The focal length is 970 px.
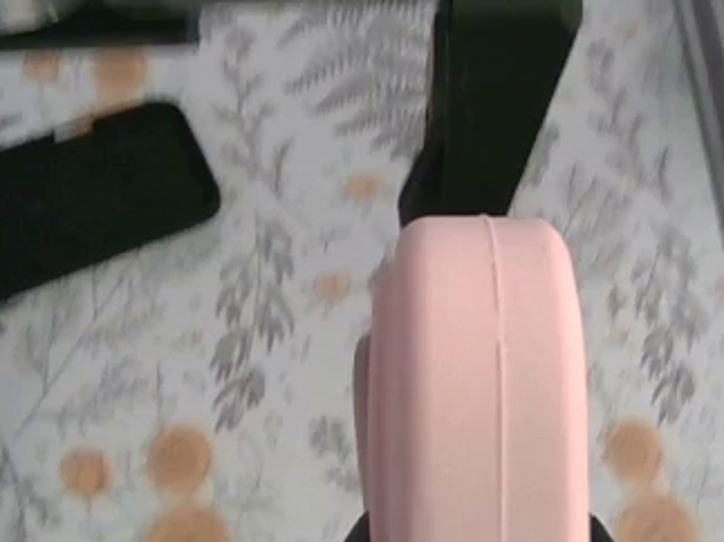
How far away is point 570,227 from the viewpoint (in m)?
0.494

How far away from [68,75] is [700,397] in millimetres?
362

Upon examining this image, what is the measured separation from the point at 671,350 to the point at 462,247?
1.386ft

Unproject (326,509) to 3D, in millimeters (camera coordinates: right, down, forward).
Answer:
(-14, 102, 429)

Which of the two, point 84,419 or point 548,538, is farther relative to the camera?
point 84,419

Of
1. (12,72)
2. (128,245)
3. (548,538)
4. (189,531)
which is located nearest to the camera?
(548,538)

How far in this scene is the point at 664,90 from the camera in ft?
1.761

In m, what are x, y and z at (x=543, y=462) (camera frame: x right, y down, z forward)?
(0.012, 0.013, 0.065)

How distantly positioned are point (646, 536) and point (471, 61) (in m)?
0.341

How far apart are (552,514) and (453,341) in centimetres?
1.3

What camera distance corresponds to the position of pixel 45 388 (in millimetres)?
448

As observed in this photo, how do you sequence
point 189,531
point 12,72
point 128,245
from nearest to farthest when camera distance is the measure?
point 189,531
point 128,245
point 12,72

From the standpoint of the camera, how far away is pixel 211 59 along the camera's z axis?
20.90 inches

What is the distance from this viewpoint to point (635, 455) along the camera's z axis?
1.454ft

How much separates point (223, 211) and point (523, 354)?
0.432m

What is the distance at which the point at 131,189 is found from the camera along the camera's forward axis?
488 mm

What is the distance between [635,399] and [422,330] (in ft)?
1.349

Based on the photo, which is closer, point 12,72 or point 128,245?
point 128,245

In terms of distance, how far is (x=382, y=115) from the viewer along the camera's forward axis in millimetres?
519

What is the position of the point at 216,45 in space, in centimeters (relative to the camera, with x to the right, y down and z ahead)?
(-7.8, -12.4, 53.5)

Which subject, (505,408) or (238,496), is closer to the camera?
(505,408)

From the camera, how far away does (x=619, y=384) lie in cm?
45.8

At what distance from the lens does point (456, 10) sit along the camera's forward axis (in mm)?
138
